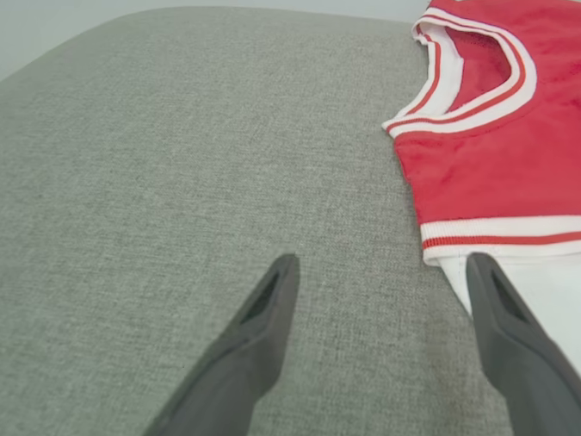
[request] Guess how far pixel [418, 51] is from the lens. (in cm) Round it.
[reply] About 27 cm.
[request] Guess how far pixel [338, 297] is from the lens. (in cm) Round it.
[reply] About 14 cm.
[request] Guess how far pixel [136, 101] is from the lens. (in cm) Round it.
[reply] About 24 cm.
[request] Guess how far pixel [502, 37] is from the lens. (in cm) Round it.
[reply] About 24 cm.
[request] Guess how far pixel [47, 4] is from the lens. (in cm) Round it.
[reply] About 59 cm.
